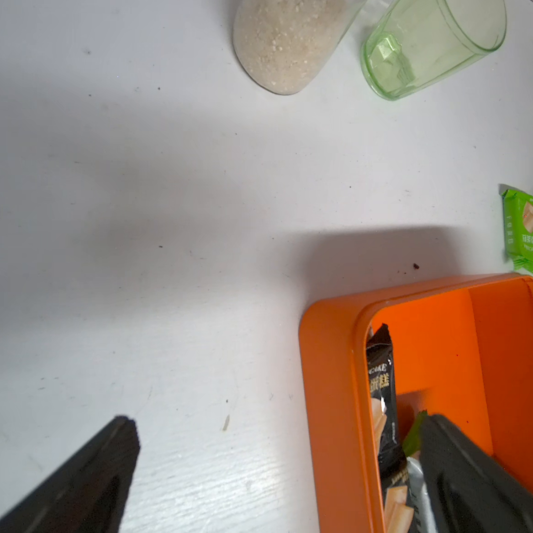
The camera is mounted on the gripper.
how much do we shift the wrist sideways to center the fingers on the translucent green cup
a: 10 centimeters left
b: 10 centimeters right
b

How far in the gripper's pointing direction does the translucent green cup lie beyond the fingertips?
a: 9 centimeters
b: 5 centimeters
c: 17 centimeters
d: 31 centimeters
c

vertical offset of the translucent green cup from the tool axis in the gripper's own frame?
a: 12 centimeters up
b: 12 centimeters down
a

